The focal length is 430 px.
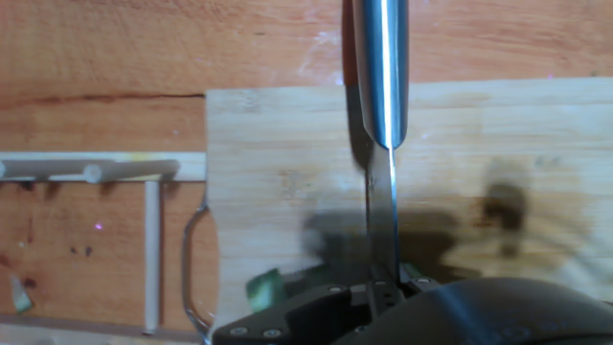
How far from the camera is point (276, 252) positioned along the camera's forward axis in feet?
0.933

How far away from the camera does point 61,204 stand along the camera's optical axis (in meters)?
0.312

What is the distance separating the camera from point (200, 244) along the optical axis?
0.305 m

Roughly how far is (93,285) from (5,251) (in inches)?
2.80

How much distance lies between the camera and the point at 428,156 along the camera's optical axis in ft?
0.905

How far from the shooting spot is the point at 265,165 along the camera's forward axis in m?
0.283

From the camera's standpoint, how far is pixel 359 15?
0.183 metres

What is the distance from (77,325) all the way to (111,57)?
190 millimetres

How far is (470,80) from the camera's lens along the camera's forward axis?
28.9 cm

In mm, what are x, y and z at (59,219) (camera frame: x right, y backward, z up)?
(-182, -313, -33)

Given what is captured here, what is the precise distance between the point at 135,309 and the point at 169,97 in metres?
0.152

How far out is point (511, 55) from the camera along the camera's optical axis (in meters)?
0.287

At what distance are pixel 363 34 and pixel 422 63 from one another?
12.1cm

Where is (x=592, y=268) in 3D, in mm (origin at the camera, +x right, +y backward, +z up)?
(175, -272, -59)

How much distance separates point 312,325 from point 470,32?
0.239 meters

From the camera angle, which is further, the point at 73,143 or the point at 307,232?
the point at 73,143

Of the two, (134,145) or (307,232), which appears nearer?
(307,232)

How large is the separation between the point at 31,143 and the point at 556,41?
368mm

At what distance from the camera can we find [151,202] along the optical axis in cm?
30.4

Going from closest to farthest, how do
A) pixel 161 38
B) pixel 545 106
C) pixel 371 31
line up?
pixel 371 31 < pixel 545 106 < pixel 161 38

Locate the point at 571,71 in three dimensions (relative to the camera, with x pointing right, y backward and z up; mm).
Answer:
(169, -284, 67)

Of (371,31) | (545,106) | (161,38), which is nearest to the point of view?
(371,31)

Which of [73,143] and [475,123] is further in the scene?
[73,143]
